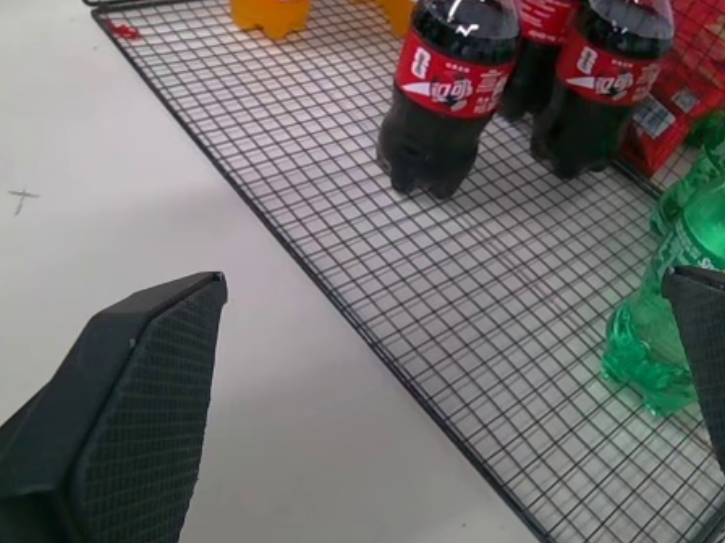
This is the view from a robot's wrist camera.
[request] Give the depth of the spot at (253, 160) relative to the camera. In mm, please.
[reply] 386 mm
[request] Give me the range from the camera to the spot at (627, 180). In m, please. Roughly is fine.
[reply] 0.46 m
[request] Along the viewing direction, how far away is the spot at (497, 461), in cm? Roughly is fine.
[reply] 29 cm
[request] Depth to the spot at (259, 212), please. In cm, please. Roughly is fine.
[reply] 36 cm
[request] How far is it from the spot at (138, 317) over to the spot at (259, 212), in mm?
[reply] 286 mm
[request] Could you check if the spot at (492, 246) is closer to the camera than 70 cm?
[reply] yes
